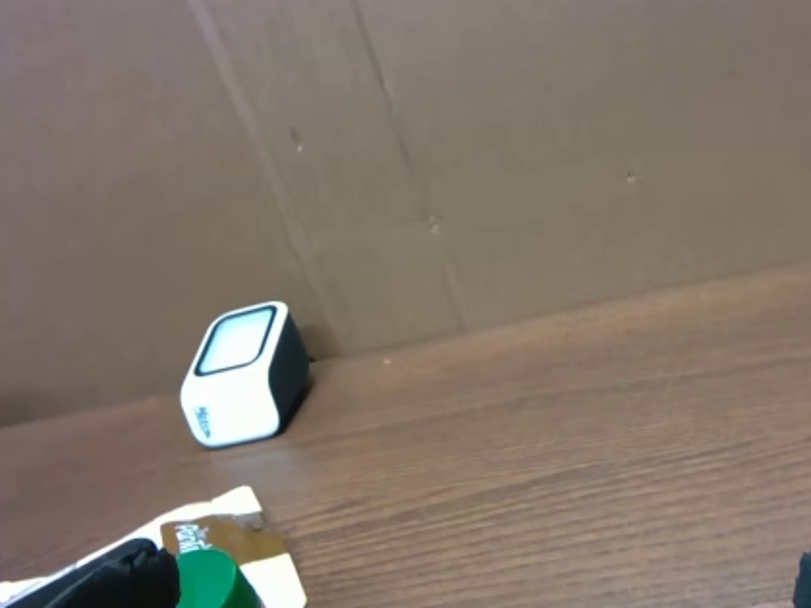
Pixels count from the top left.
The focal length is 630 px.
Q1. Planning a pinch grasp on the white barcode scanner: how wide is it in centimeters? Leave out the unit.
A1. 11.8

